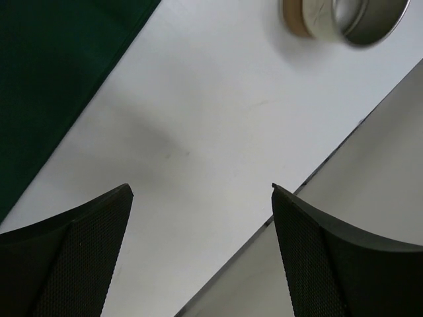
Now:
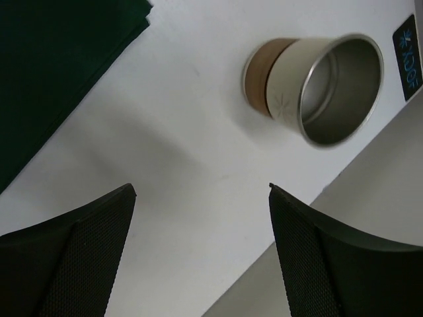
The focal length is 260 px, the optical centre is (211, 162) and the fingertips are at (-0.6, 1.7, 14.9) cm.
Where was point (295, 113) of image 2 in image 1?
[329, 13]
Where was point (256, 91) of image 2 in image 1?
[293, 4]
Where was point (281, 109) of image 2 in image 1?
[316, 15]
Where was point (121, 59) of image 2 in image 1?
out of view
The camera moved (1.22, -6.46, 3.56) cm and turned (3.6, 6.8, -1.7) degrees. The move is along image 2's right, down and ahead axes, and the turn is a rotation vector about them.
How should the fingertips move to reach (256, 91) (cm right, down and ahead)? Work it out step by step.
Same point in image 1: (293, 4)
Lens distortion: small
With the camera's turn undone = (293, 4) rotated by (-3.6, -6.8, 1.7) degrees = (262, 32)
Disparity in y = 32 - 91 = -59 px
Pixels from centre = 32 - 162 = -130 px
Depth = (focal length · move down - pixels from centre · move ahead) / disparity = (260 · (-6.46) - (-130) · 3.56) / (-59) = (-1679.6 - (-462.8)) / (-59) = -1216.8 / (-59) = 20.6 cm
Right of the camera = (x - centre x) · depth / focal length = (256 - 211) · 20.6 / 260 = 3.6 cm
Down from the camera = (y - centre y) · depth / focal length = (91 - 162) · 20.6 / 260 = -5.6 cm
From the fingertips = (right, down, depth) - fingertips = (3.6, -5.6, 20.6) - (-0.6, 1.7, 14.9) = (4.2, -7.3, 5.7) cm
Would closing now pinch that exact spot? no
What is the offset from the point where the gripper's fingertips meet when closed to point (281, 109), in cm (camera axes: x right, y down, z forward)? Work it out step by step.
Same point in image 1: (316, 15)
Lens distortion: small
With the camera's turn undone = (316, 15) rotated by (-3.6, -6.8, 1.7) degrees = (283, 44)
Disparity in y = 44 - 109 = -65 px
Pixels from centre = 44 - 162 = -118 px
Depth = (focal length · move down - pixels from centre · move ahead) / disparity = (260 · (-6.46) - (-118) · 3.56) / (-65) = (-1679.6 - (-420.08)) / (-65) = -1259.52 / (-65) = 19.4 cm
Right of the camera = (x - centre x) · depth / focal length = (281 - 211) · 19.4 / 260 = 5.2 cm
Down from the camera = (y - centre y) · depth / focal length = (109 - 162) · 19.4 / 260 = -4.0 cm
From the fingertips = (right, down, depth) - fingertips = (5.2, -4.0, 19.4) - (-0.6, 1.7, 14.9) = (5.8, -5.7, 4.5) cm
Would closing now pinch that exact spot? no
